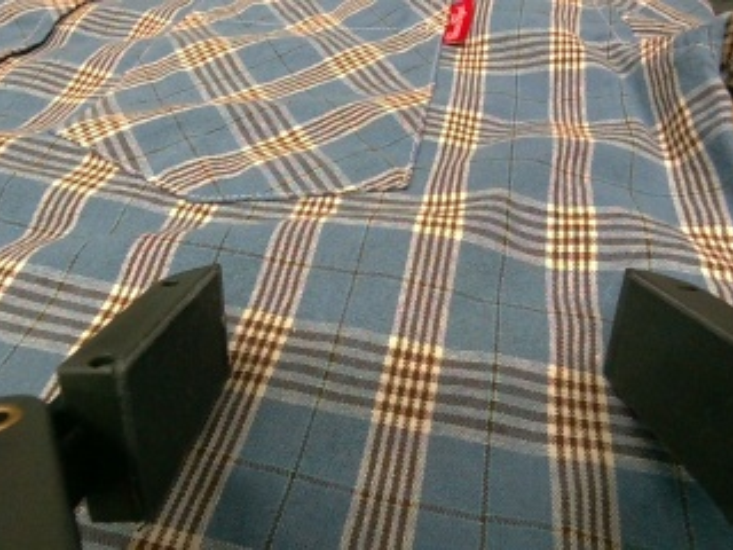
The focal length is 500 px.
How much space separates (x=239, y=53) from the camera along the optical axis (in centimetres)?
18.9

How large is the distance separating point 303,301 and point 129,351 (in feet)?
0.172

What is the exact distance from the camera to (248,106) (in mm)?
167

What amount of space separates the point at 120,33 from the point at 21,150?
0.254 ft

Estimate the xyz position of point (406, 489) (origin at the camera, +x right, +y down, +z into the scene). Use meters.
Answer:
(0.007, 0.038, 0.088)

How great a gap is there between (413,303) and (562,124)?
8.8 cm

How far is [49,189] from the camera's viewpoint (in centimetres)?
14.0

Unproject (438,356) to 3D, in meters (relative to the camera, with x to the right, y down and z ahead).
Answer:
(0.015, 0.017, 0.104)

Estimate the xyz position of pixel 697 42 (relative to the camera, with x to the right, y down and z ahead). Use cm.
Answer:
(10.1, -7.1, 15.0)

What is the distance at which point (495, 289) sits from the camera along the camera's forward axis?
0.114m

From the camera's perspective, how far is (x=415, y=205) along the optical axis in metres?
0.133

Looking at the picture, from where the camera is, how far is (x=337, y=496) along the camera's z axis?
0.087 metres

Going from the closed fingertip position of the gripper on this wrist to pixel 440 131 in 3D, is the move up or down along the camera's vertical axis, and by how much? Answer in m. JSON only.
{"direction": "up", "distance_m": 0.051}

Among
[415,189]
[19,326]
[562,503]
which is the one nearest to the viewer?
[562,503]

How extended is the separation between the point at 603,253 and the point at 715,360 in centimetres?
6.0

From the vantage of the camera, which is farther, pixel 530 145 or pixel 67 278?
pixel 530 145

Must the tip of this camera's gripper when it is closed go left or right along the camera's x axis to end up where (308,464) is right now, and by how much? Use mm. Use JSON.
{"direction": "left", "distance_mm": 20}

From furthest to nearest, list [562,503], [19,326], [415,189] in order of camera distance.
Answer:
1. [415,189]
2. [19,326]
3. [562,503]

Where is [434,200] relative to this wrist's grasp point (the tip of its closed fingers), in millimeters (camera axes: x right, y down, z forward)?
(9, -26, 22)

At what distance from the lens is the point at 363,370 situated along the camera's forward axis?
4.02 inches

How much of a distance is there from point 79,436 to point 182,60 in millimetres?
165

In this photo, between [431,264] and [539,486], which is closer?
[539,486]

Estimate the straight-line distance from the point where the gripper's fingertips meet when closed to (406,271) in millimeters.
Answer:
9

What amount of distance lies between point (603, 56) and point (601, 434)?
0.503 ft

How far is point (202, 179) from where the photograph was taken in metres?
0.142

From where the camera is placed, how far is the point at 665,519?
84 millimetres

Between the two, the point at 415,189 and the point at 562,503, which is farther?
the point at 415,189
